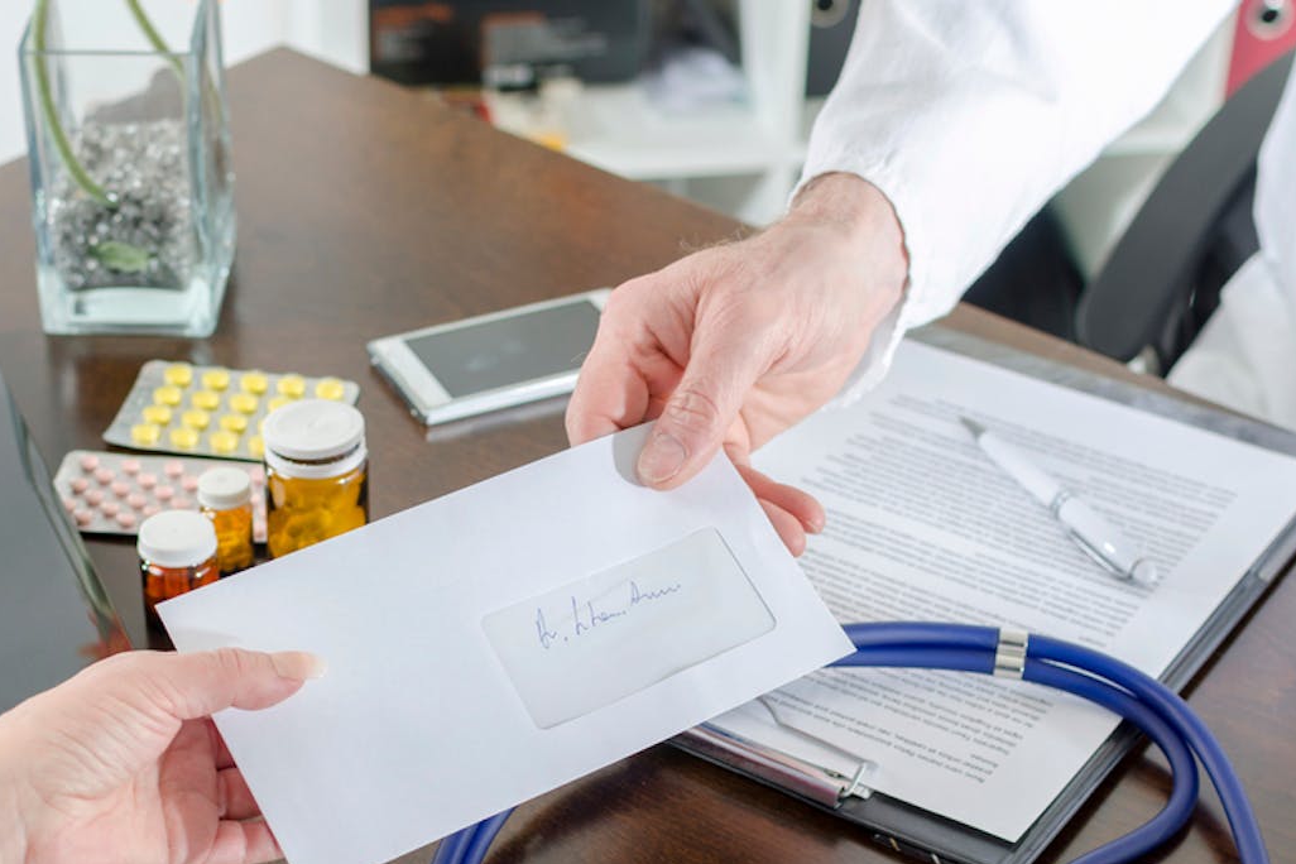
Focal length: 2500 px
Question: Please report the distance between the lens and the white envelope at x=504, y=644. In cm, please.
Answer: 91.5 centimeters

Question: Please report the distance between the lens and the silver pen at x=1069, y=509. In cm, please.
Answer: 109.8 centimeters

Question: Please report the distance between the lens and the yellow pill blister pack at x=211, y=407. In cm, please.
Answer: 116.9 centimeters

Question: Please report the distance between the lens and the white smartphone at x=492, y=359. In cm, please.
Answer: 121.3 centimeters

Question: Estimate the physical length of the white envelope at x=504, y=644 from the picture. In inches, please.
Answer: 8.5 inches

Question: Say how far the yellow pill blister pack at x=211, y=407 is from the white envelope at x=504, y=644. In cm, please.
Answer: 30.5 centimeters

